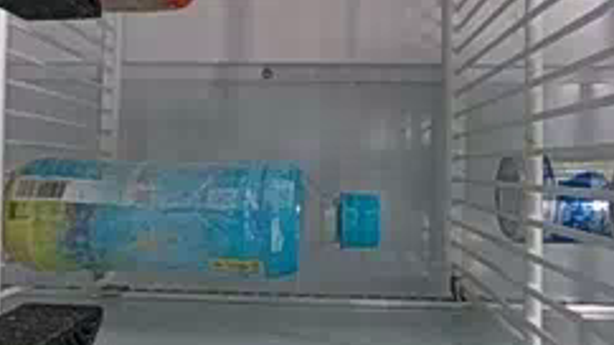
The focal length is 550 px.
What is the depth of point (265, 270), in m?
0.293
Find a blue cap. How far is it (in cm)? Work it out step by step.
Pixel: (359, 204)
Endpoints: (359, 194), (359, 247)
Apparent span = 247 − 194 = 53 px
True span ≈ 2.9 cm
Distance from the camera = focal length × true span / apparent span = 550 × 2.9 / 53 = 30.1 cm
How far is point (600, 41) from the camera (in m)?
0.437
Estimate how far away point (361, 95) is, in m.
0.460
